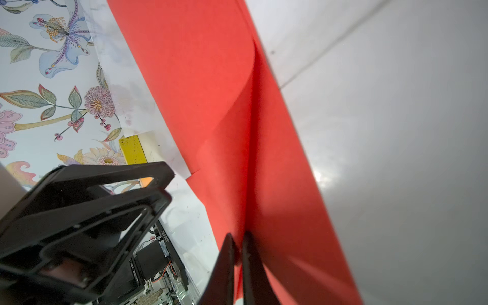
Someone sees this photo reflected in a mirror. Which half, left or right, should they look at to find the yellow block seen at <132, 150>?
right
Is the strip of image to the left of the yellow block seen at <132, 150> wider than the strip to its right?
no
